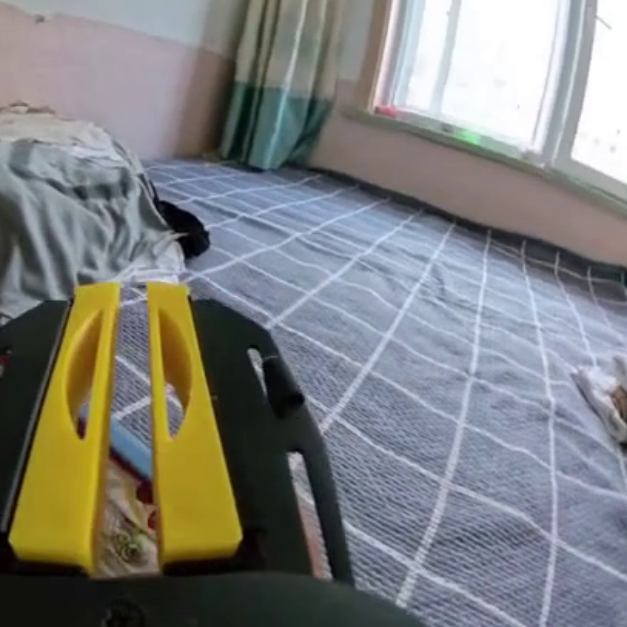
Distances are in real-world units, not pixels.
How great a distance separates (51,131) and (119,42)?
0.732m

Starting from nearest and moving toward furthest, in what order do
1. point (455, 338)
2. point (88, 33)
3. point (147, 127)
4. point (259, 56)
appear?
point (455, 338), point (88, 33), point (147, 127), point (259, 56)

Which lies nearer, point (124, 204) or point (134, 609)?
point (134, 609)

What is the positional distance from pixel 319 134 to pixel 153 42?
108.7 cm

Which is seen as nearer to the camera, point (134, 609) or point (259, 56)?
point (134, 609)

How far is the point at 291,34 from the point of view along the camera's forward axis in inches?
78.61

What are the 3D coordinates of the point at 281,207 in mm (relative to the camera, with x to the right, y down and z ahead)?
(-113, -407, 1653)

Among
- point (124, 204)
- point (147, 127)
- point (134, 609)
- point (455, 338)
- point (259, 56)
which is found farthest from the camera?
point (259, 56)

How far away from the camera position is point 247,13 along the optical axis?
6.679 feet

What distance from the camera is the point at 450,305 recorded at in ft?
4.176

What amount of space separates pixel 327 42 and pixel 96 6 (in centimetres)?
128.7

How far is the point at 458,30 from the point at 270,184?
1.526 m

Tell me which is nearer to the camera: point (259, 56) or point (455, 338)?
point (455, 338)

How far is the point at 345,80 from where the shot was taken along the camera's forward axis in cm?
225.1

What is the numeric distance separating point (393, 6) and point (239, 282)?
2.037 metres

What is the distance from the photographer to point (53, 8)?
1110 millimetres

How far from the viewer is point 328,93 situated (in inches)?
89.70

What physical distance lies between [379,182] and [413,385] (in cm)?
180.3

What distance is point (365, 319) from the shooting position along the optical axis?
996 mm

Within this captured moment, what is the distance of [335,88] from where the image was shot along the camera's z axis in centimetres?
228.0

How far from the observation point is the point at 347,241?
1488mm

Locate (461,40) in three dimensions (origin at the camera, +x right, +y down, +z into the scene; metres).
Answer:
(0.982, -1.513, 2.253)

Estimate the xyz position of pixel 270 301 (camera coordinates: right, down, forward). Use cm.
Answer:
(-9.0, -2.6, 92.0)
